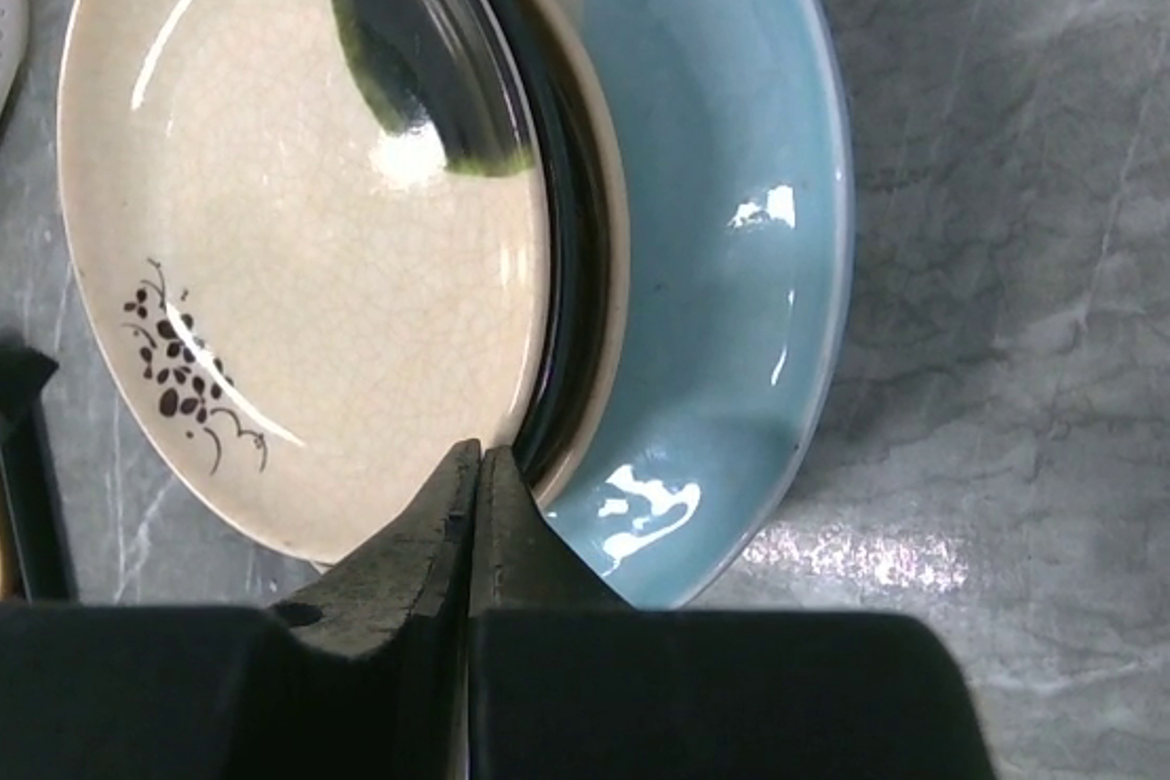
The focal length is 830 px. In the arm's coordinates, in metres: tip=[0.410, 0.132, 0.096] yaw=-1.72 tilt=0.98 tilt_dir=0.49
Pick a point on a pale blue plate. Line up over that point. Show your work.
Pale blue plate: at (703, 26)
Where the gripper would land: (605, 428)
Error right in the image ≈ 0.021 m
Error up in the image ≈ 0.078 m
Image right, in the arm's axes = (cos(yaw), sin(yaw)) = (cos(-1.72), sin(-1.72)) = (-0.149, -0.989)
Image up, in the arm's axes = (-sin(yaw), cos(yaw)) = (0.989, -0.149)
Move = error right × image right + error up × image up = 0.021 × (-0.149, -0.989) + 0.078 × (0.989, -0.149) = (0.074, -0.032) m
New position = tip + move = (0.410, 0.132) + (0.074, -0.032) = (0.484, 0.100) m
Length of the move = √(0.074² + (-0.032)²) = 0.081 m
Already lined up (within 0.02 m)? 0.081 ≥ 0.02, so no
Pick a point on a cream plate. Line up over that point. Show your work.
Cream plate: at (315, 275)
Where the gripper would land: (605, 428)
Error right in the image ≈ -0.060 m
Error up in the image ≈ 0.031 m
Image right, in the arm's axes = (cos(yaw), sin(yaw)) = (cos(-1.72), sin(-1.72)) = (-0.149, -0.989)
Image up, in the arm's axes = (-sin(yaw), cos(yaw)) = (0.989, -0.149)
Move = error right × image right + error up × image up = -0.060 × (-0.149, -0.989) + 0.031 × (0.989, -0.149) = (0.040, 0.055) m
New position = tip + move = (0.410, 0.132) + (0.040, 0.055) = (0.450, 0.187) m
Length of the move = √(0.040² + 0.055²) = 0.068 m
Already lined up (within 0.02 m)? 0.068 ≥ 0.02, so no
